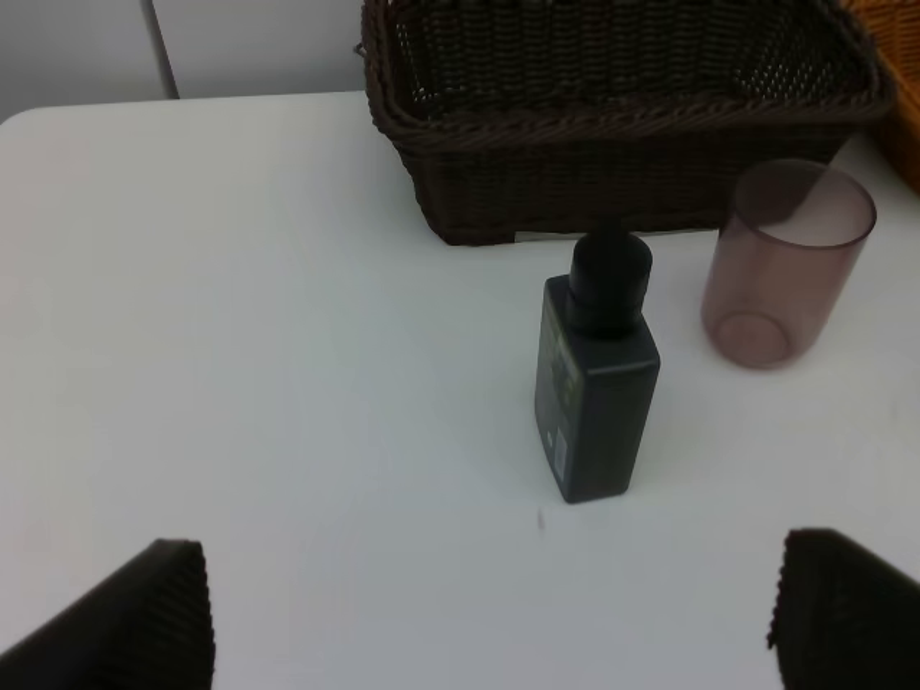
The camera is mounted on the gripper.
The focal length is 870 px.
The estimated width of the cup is 6.5 cm.
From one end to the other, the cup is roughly 11.1 cm.
